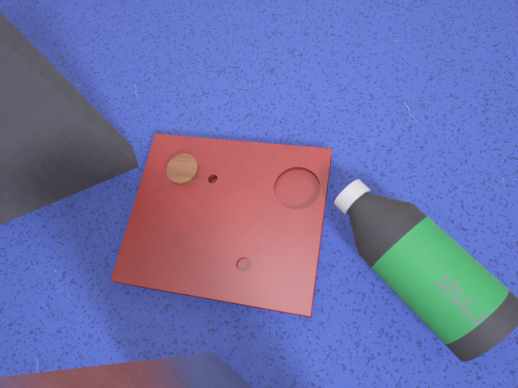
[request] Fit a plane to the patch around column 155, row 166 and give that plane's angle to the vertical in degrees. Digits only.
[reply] 90
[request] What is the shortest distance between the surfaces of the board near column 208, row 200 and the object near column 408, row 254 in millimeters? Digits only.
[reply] 12
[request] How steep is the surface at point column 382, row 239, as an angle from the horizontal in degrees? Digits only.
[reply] 31
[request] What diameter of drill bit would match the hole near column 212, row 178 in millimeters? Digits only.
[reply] 9
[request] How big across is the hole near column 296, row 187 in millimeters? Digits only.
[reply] 43
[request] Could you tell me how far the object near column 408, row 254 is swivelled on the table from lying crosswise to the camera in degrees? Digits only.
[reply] 51
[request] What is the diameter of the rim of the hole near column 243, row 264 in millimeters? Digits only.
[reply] 13
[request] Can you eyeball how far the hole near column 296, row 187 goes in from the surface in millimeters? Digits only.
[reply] 6
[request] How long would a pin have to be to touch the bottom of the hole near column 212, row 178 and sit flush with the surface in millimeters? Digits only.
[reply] 10
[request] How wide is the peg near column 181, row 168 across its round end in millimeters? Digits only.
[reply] 32
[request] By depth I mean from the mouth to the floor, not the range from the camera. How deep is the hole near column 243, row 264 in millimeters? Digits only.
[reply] 4
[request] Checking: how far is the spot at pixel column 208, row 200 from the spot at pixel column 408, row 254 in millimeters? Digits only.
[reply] 183
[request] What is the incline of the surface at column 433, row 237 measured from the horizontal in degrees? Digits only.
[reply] 25
